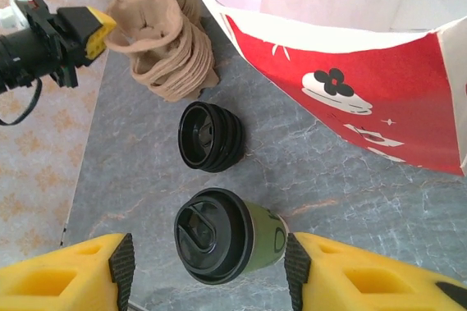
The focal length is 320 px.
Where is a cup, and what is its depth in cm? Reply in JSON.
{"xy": [229, 237], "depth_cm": 28.2}
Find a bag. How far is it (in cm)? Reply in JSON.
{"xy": [350, 18], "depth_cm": 29.5}
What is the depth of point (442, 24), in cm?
31.8
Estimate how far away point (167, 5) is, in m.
0.45
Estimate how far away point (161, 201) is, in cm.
52.5
